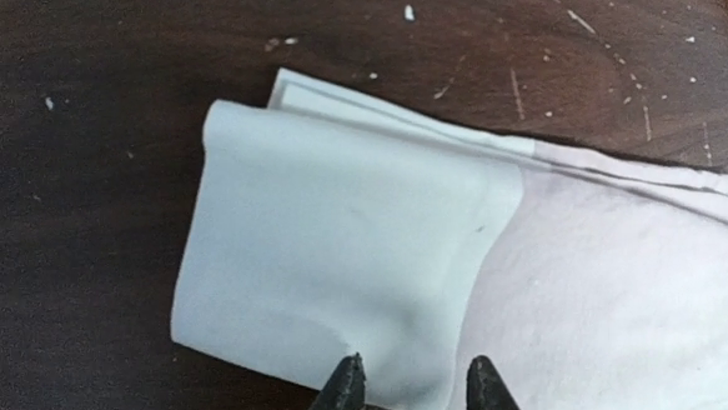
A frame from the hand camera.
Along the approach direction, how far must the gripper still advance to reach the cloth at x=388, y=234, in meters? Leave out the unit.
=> 0.021
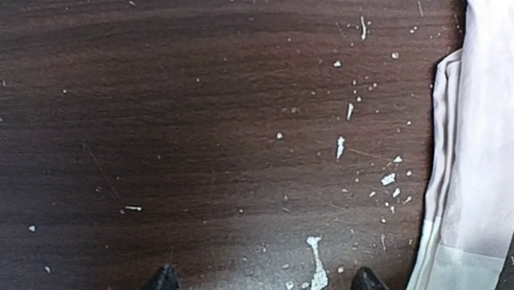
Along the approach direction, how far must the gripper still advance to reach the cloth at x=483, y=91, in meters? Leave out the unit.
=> 0.151
